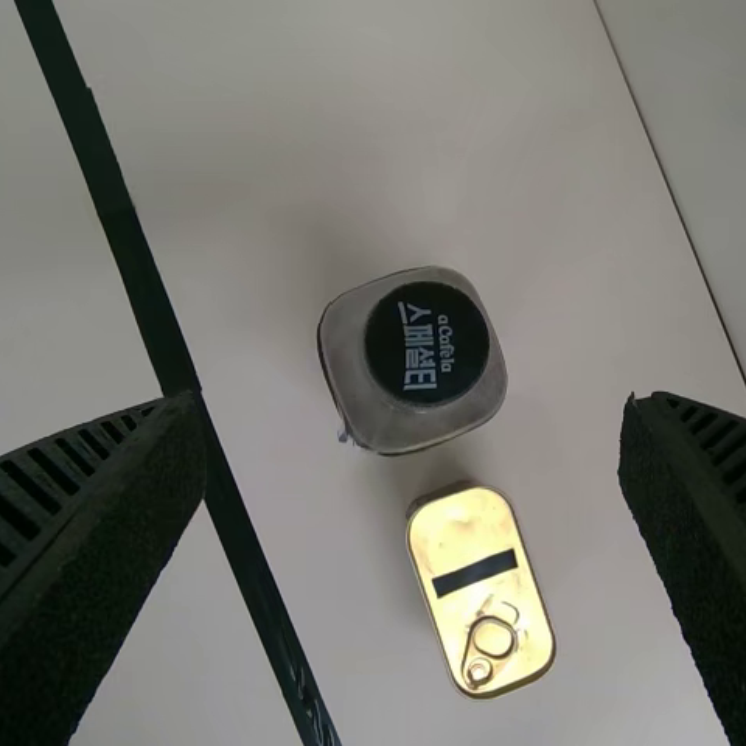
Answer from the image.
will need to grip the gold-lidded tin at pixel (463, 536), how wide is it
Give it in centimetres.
Roughly 5.4 centimetres
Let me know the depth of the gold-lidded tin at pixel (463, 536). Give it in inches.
Roughly 11.8 inches
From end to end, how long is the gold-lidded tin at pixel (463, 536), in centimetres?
Roughly 10.2 centimetres
